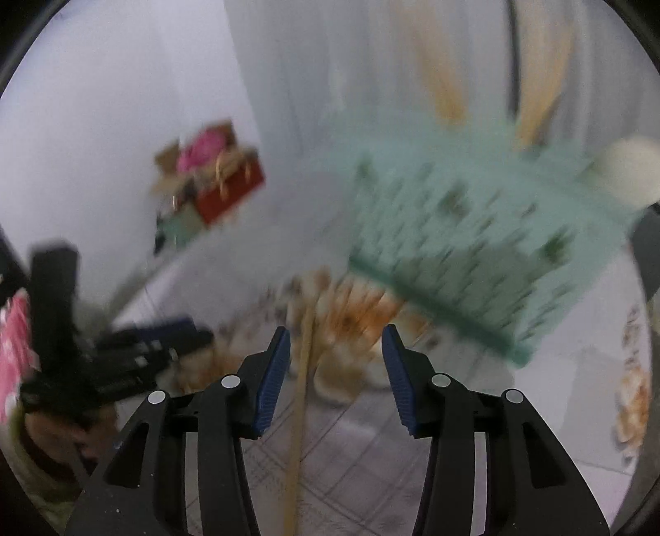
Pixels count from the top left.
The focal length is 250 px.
Query: Give me the depth of the spot at (282, 225). Measure in cm. Round it.
Result: 29 cm.
Query: Is the spot at (225, 188) in front of the spot at (185, 410), as seen from the camera?
Result: No.
Query: What's the depth to the spot at (371, 179) in cm? Round it.
Result: 11 cm.
Query: Please determine how far apart the spot at (164, 167) and the spot at (409, 75) are. Measure in cm. Round it.
Result: 124 cm.
